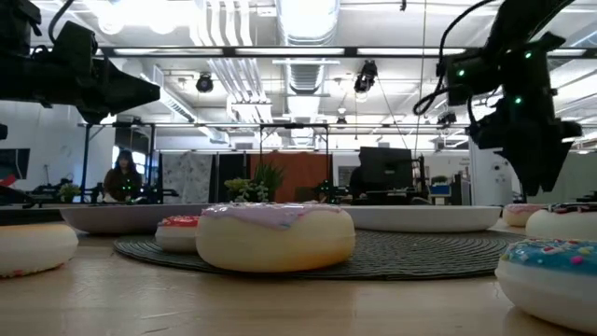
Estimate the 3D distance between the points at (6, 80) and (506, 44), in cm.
67.4
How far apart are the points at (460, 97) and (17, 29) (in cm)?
61.0
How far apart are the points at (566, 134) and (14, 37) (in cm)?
78.9
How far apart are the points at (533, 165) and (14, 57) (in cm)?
68.2
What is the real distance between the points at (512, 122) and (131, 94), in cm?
54.4
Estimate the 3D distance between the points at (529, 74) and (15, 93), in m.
0.670
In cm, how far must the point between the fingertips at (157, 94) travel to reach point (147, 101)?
1.8
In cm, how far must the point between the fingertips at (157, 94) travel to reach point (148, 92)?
2.0
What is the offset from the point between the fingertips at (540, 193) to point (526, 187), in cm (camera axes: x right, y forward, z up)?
-2.9, -1.2, 1.0
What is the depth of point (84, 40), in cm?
35.3
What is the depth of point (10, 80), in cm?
37.1
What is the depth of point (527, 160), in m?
0.415
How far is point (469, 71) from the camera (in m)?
0.439
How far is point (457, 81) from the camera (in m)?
0.446
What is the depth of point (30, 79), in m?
0.378
